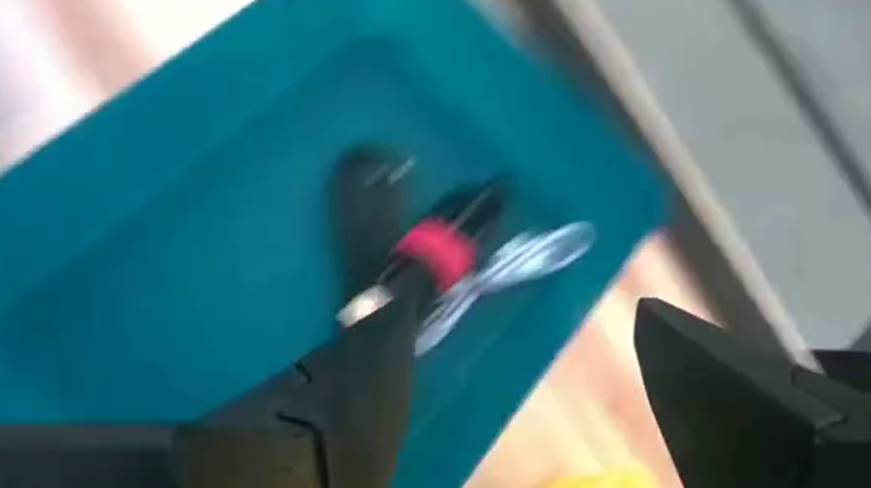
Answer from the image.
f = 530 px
<question>How far must I push the gripper forward so the fingertips line up with the red strap?
(a) 0.123 m (b) 0.082 m</question>
<answer>(a) 0.123 m</answer>
<question>can u tell if the red strap is left or right of gripper
(a) right (b) left</question>
<answer>(b) left</answer>
